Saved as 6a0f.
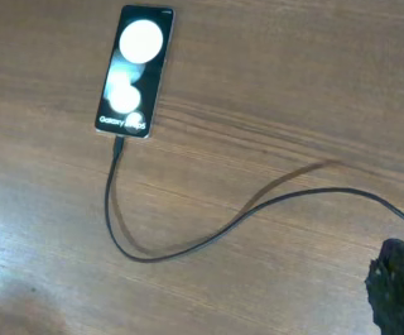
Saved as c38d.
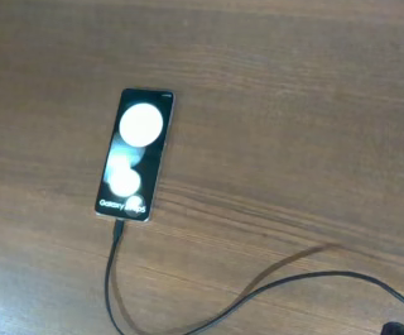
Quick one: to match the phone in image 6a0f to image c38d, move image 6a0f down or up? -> down
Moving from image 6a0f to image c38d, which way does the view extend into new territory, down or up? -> up
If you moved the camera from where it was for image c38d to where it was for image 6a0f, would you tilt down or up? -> down
